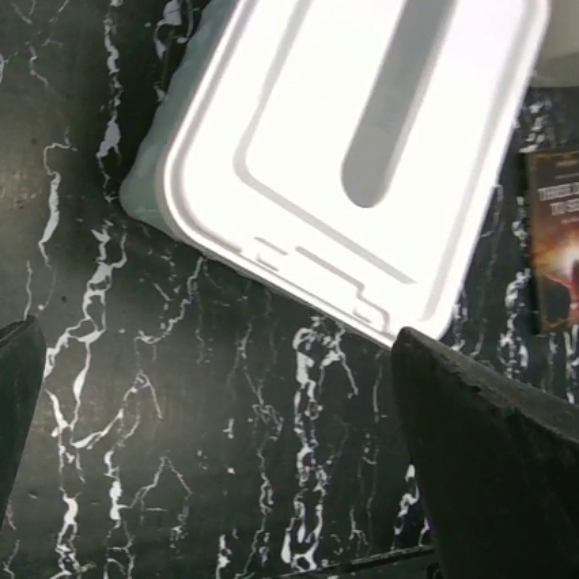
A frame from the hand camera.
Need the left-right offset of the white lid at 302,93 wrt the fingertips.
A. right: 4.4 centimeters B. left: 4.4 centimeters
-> A
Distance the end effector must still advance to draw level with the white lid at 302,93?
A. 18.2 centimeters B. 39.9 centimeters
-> A
